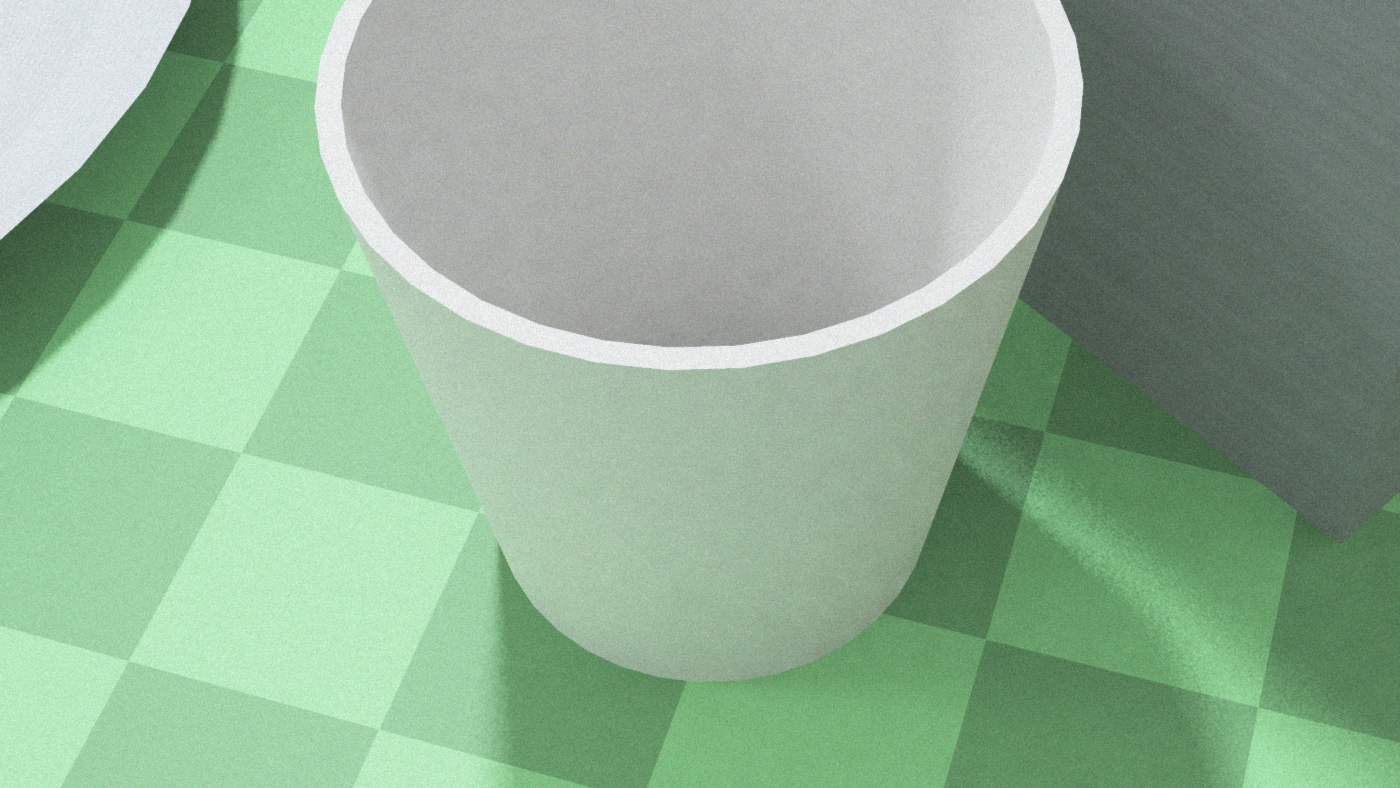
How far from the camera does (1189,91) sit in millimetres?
302

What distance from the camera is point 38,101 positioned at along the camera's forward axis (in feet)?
1.221

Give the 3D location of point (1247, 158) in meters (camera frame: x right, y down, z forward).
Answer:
(0.070, -0.030, 0.300)

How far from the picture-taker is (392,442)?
346 millimetres

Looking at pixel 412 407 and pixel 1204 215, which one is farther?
pixel 412 407

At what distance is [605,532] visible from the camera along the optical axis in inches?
11.17

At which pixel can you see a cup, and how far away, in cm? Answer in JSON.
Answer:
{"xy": [702, 241], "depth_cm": 34.1}

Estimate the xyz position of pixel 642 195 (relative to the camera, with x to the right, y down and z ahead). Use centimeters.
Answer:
(-0.8, -2.8, 33.4)

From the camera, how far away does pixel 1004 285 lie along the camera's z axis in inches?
10.34

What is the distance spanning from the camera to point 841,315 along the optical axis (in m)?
0.342

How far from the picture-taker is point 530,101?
0.315 metres

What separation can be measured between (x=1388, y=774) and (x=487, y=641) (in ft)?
0.398

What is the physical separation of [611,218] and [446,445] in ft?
0.138

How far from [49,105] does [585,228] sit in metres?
0.096

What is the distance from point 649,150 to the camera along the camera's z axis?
0.329 meters

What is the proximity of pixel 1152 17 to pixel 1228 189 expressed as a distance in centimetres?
2.5

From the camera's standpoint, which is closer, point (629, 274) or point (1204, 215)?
point (1204, 215)
